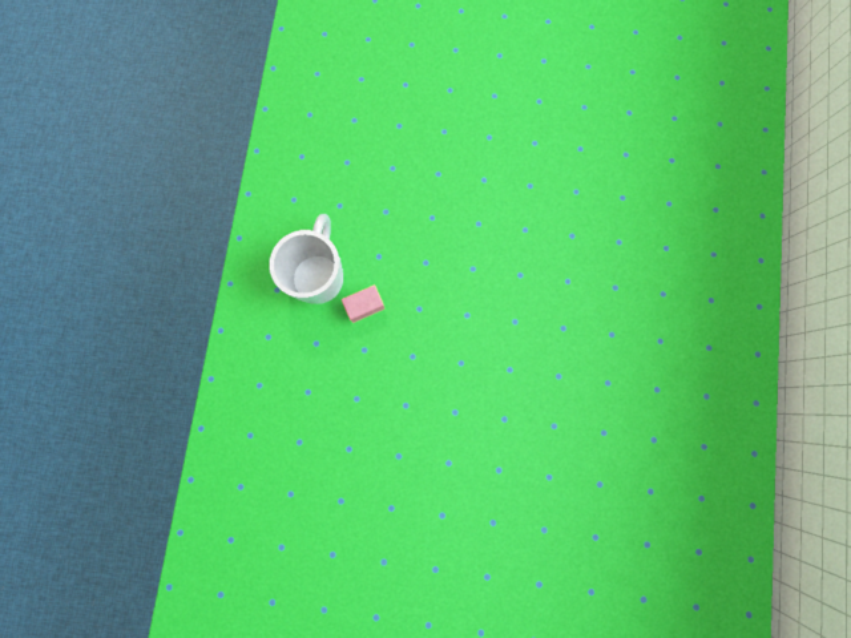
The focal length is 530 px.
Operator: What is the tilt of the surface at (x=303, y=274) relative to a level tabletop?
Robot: about 1°
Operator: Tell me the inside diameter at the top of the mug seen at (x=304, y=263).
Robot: about 0.066 meters
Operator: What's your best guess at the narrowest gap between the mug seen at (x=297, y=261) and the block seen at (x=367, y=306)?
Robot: about 0.011 meters
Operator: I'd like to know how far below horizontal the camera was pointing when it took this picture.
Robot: about 81°
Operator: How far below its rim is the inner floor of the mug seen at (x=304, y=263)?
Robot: about 0.067 meters
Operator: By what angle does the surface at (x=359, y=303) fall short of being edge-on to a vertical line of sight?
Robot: about 90°
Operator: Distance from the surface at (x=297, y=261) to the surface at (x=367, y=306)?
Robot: about 0.104 meters
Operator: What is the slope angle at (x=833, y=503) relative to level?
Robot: about 90°
